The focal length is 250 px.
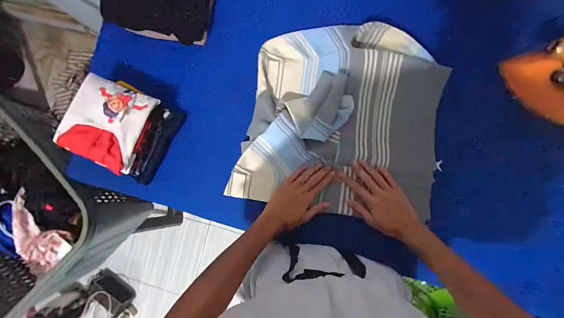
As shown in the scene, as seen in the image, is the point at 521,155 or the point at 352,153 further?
the point at 521,155

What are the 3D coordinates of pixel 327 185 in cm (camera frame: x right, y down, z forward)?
(9.8, 5.6, 54.2)

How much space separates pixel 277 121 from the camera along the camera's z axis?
537mm

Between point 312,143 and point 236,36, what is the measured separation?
0.35 m

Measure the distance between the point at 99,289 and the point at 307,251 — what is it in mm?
1434

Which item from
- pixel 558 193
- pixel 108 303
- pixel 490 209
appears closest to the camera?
pixel 558 193

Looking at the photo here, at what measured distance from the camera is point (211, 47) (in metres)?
0.62

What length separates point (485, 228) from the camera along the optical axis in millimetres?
783

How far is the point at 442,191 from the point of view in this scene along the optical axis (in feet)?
2.96

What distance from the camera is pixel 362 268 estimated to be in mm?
410

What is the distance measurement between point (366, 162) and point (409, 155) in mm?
109

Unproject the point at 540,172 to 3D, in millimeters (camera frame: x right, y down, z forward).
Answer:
(652, 35, 642)

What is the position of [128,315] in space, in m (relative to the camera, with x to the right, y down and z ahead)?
(-0.812, 0.830, 1.350)

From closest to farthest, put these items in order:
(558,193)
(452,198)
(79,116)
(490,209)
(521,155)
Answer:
(79,116)
(558,193)
(521,155)
(490,209)
(452,198)

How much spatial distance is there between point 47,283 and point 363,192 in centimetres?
77.2

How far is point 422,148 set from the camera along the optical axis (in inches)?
21.41

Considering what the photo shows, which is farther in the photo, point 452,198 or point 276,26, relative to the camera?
point 452,198

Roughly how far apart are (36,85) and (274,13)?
177.4 centimetres

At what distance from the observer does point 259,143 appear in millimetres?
555

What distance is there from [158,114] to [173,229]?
0.99 metres

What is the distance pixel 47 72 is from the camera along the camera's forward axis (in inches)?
58.47

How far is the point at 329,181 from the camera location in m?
0.54
